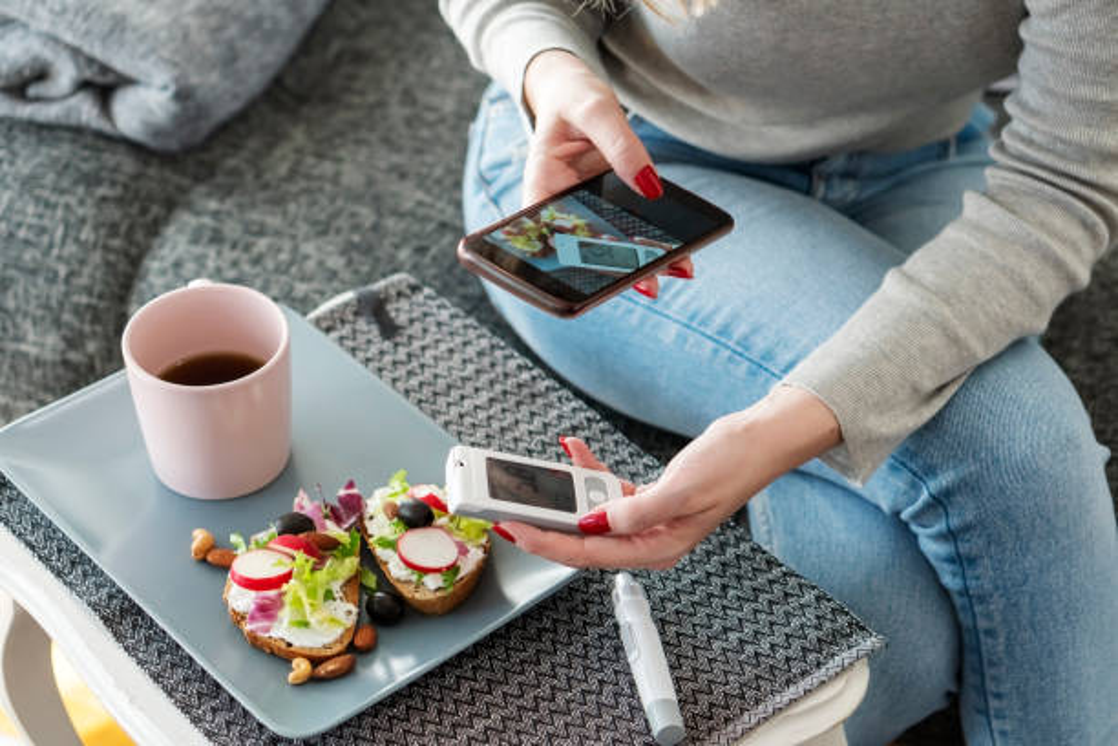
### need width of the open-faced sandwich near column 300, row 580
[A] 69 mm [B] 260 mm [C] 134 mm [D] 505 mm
A

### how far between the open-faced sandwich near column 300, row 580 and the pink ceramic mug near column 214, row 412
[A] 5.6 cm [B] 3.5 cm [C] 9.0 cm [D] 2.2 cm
C

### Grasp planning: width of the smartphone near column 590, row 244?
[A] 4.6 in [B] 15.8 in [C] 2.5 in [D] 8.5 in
C

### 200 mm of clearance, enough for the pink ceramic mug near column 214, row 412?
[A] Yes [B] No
A

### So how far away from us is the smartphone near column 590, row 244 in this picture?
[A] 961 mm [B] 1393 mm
A

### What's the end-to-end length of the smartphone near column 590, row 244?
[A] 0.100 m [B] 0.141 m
B

